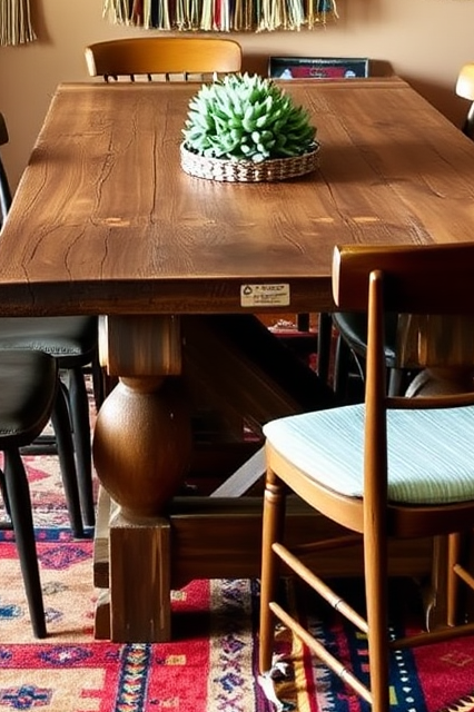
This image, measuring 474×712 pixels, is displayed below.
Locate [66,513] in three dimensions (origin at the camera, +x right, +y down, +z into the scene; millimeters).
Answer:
(-375, 343, 3380)

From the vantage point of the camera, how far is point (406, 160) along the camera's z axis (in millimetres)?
3195

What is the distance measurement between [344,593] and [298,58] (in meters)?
2.93

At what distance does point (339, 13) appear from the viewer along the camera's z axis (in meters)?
5.41

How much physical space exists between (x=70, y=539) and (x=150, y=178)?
779 mm

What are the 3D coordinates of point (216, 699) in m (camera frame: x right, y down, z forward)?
(-0.03, 0.57, 2.58)

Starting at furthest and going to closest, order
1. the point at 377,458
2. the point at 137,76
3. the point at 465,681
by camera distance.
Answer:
the point at 137,76 → the point at 465,681 → the point at 377,458

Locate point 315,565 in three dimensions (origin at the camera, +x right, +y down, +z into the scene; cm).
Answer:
(14, 38, 279)

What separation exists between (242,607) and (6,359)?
0.65 meters

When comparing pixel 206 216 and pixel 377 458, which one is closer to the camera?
pixel 377 458

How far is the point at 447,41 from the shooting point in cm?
543

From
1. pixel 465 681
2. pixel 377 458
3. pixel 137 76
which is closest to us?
pixel 377 458

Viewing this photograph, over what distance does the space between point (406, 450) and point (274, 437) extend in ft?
0.74

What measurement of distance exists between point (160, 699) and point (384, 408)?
702 millimetres

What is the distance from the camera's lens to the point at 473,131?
388cm

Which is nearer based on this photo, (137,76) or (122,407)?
(122,407)

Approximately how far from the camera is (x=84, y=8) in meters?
5.41

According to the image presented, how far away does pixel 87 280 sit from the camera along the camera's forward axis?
2.35m

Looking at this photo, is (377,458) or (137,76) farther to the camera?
(137,76)

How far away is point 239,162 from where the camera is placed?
296 cm

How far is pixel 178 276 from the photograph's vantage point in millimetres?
2344

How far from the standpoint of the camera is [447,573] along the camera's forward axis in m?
2.74

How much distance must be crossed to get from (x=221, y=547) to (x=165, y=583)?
0.39ft
